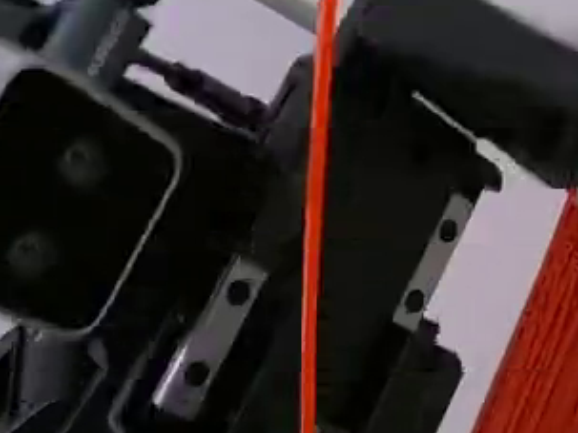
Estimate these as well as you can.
The distance between the lens and the spot at 449,100 is 16.4 cm.
The distance between the lens and the spot at 271,159 is 16.7 cm.
The distance between the lens and the spot at 525,117 is 15.0 cm.
The distance between the lens and the spot at 241,88 is 91.8 cm.
The distance between the lens and the spot at 422,428 is 18.1 cm.
